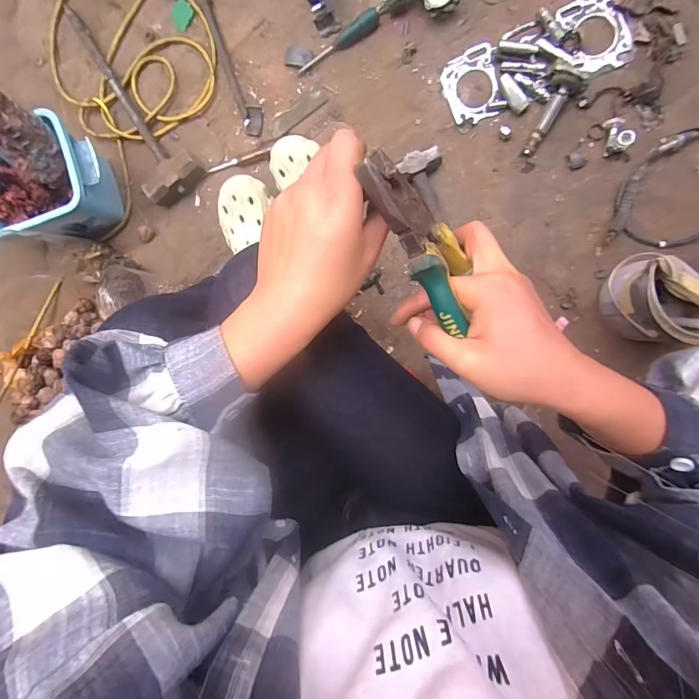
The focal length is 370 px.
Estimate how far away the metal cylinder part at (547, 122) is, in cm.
66.6
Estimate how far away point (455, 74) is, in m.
0.701
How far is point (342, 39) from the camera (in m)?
0.700
